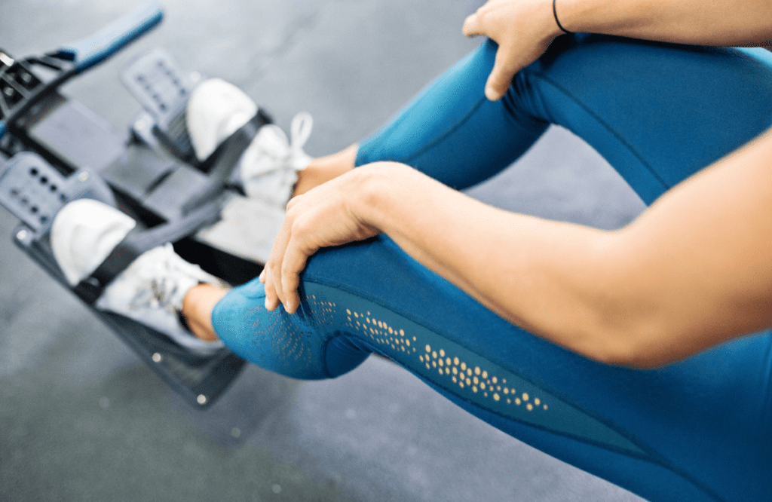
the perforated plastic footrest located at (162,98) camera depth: 77 centimeters
